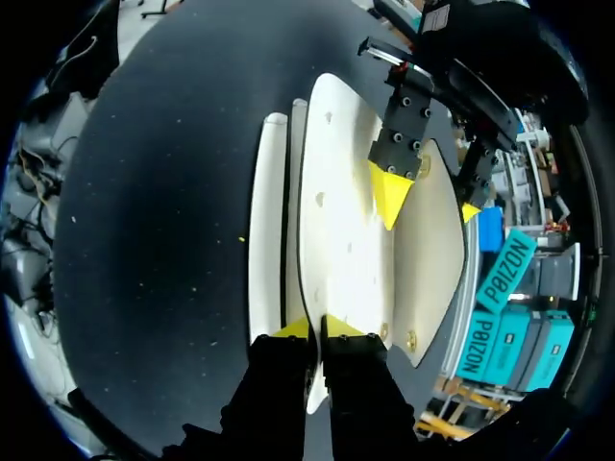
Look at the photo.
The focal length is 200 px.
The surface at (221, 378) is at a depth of 11.0 centimeters.
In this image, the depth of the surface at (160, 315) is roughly 9.1 centimeters.
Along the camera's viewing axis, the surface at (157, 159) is 9.0 centimeters out.
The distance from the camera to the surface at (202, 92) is 10.3 centimeters.
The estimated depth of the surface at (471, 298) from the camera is 67.3 centimeters.
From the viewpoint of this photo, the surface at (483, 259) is 68.2 centimeters away.
